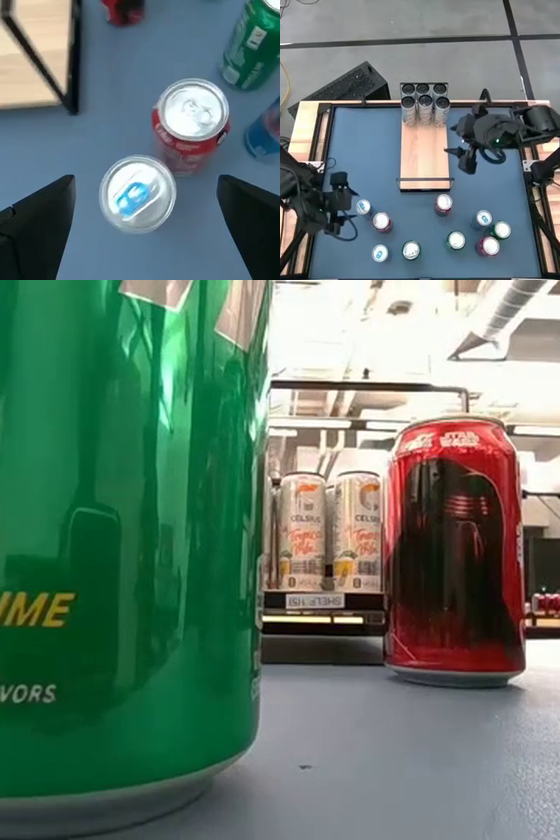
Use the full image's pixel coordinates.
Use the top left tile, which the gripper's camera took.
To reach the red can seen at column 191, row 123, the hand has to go right.
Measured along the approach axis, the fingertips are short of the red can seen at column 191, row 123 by 9.3 cm.
